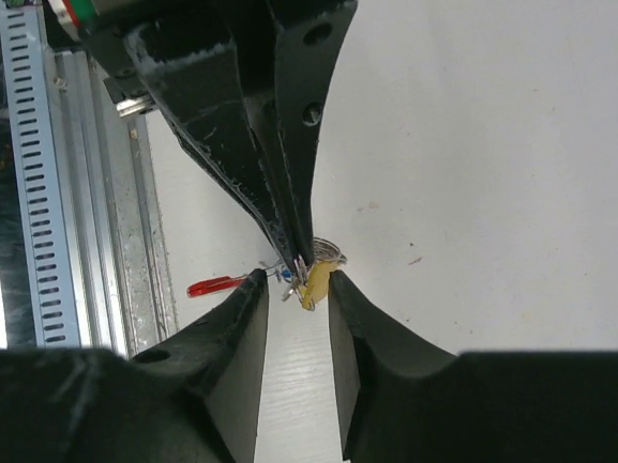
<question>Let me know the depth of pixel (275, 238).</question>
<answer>Around 16.5 cm.</answer>
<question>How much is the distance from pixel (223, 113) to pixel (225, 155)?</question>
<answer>Around 1.7 cm.</answer>
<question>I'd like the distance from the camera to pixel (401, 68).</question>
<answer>Around 42.4 cm.</answer>
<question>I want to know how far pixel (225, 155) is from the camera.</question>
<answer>Around 12.7 cm.</answer>
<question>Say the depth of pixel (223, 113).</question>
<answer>Around 11.2 cm.</answer>
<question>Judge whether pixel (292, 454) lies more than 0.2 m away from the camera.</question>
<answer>Yep.</answer>
